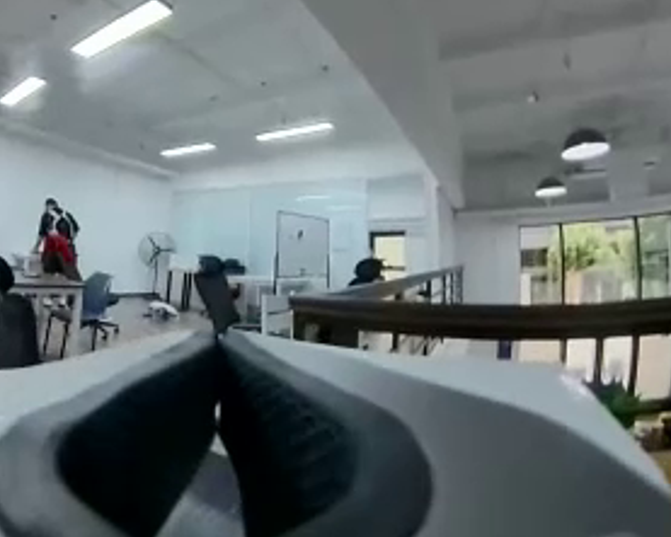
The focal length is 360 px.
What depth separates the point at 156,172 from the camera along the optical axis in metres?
6.08

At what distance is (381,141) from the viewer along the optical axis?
19.505 ft

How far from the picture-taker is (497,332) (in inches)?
36.15

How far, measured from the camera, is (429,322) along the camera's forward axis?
1.00 meters

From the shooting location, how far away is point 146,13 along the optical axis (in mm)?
2219

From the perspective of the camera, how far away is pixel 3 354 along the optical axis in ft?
3.35

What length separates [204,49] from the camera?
12.527ft

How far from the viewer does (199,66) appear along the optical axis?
13.532 ft

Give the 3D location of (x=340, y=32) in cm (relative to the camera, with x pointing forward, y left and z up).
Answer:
(162.4, -8.6, 116.5)

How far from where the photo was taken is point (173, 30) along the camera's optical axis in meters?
3.34
